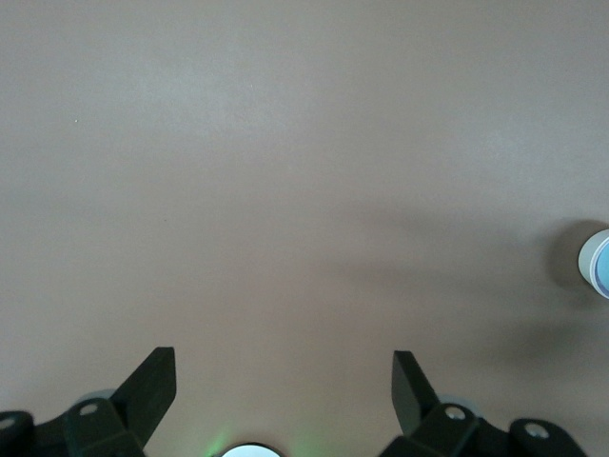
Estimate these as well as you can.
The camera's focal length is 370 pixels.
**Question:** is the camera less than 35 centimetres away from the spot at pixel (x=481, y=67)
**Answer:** no

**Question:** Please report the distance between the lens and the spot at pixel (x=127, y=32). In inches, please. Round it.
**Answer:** approx. 22 inches

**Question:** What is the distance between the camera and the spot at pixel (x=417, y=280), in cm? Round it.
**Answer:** approx. 61 centimetres

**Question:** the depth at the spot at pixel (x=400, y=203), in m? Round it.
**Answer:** approx. 0.59 metres

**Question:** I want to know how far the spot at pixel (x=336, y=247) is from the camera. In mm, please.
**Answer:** approx. 608 millimetres

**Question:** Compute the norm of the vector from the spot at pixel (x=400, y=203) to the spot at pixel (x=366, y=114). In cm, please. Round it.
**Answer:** approx. 15 centimetres

